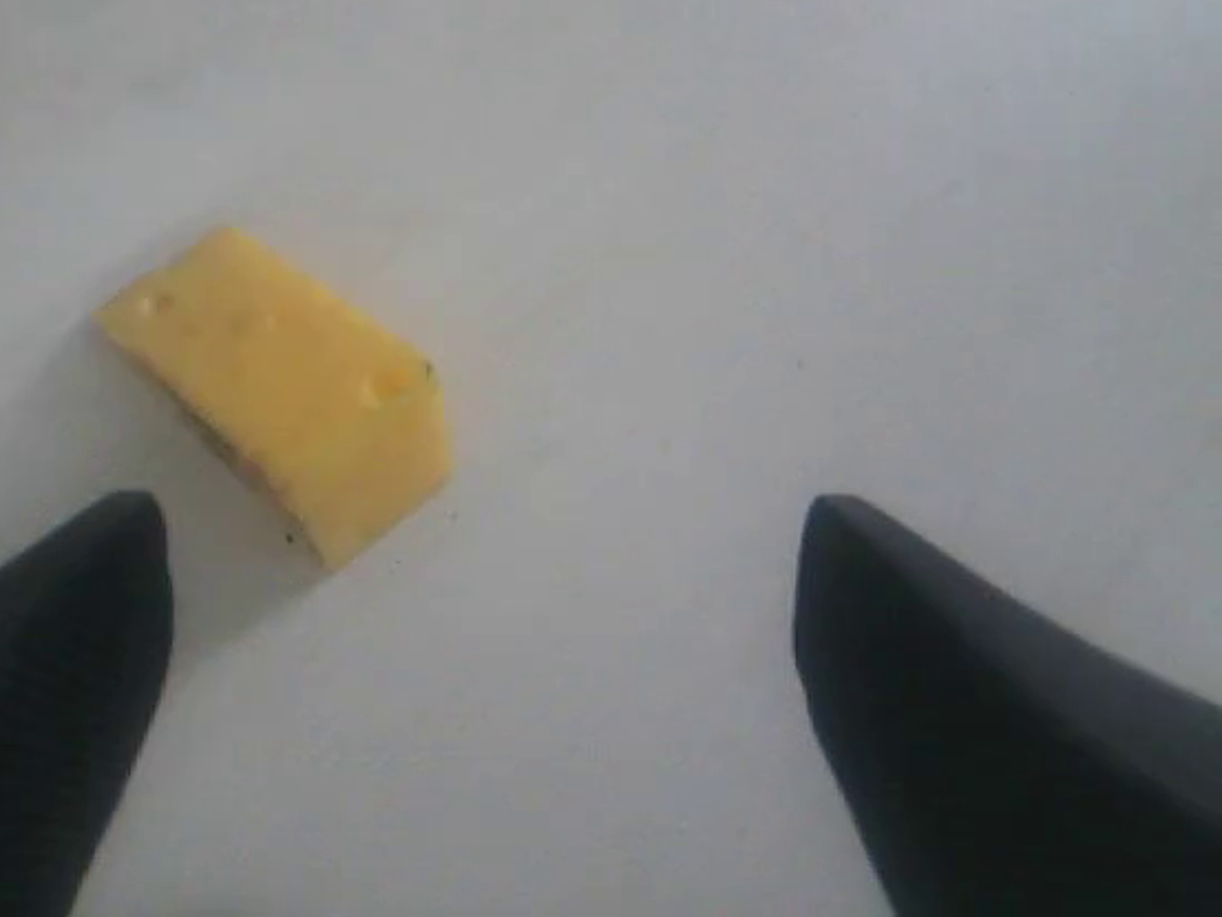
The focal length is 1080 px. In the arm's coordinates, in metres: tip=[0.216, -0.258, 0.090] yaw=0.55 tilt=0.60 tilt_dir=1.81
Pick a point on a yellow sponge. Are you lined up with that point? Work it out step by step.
Yellow sponge: pixel (283, 394)
Spot straight below the gripper: (412, 601)
Error right in the picture ≈ -0.027 m
Error up in the picture ≈ 0.036 m
Picture right, in the arm's axes = (cos(yaw), sin(yaw)) = (cos(0.55), sin(0.55)) = (0.853, 0.523)
Picture up, in the arm's axes = (-sin(yaw), cos(yaw)) = (-0.523, 0.853)
Move = error right × picture right + error up × picture up = -0.027 × (0.853, 0.523) + 0.036 × (-0.523, 0.853) = (-0.042, 0.017) m
New position = tip + move = (0.216, -0.258) + (-0.042, 0.017) = (0.174, -0.241) m
Length of the move = √((-0.042)² + 0.017²) = 0.045 m
Lined up (within 0.02 m)? 0.045 ≥ 0.02, so no
